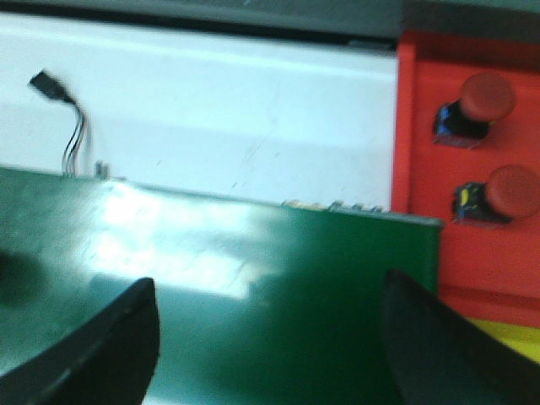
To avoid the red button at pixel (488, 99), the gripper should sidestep left.
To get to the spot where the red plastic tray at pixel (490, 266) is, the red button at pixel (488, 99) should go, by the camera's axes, 2.7 centimetres right, 12.7 centimetres down and 4.7 centimetres forward.
